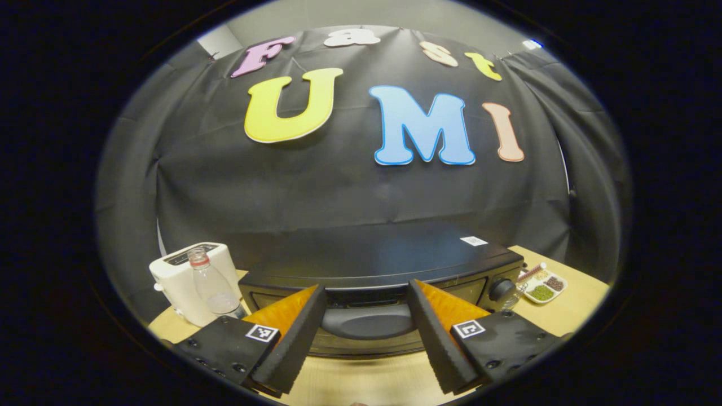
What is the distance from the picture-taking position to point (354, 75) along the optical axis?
48.1 centimetres

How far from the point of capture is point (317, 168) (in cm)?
49.7

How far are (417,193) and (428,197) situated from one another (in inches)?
1.65

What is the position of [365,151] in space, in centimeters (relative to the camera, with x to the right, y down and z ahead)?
(1.2, -18.1, 50.5)

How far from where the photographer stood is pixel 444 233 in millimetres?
300

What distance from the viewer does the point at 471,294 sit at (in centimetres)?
16.5

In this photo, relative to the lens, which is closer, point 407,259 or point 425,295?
point 425,295

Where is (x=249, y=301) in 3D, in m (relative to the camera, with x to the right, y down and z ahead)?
(-0.134, 0.129, 0.156)

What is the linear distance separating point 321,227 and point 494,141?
2.444 ft

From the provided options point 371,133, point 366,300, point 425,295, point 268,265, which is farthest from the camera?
point 371,133

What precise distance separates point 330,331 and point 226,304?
0.381m

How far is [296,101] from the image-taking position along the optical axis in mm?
477

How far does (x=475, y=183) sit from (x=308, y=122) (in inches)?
23.41

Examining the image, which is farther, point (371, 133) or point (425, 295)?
point (371, 133)

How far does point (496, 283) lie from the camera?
0.532ft

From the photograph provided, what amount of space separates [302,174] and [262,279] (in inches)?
15.37

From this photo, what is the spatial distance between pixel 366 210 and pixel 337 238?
0.220m

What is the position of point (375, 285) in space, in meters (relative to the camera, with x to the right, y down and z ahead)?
(0.013, 0.084, 0.153)

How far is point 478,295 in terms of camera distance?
0.549 feet

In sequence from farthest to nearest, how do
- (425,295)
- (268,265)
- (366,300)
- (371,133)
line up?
(371,133) > (268,265) > (366,300) > (425,295)

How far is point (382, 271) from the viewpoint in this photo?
0.183 meters

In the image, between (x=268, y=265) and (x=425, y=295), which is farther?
(x=268, y=265)

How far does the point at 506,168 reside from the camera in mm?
542
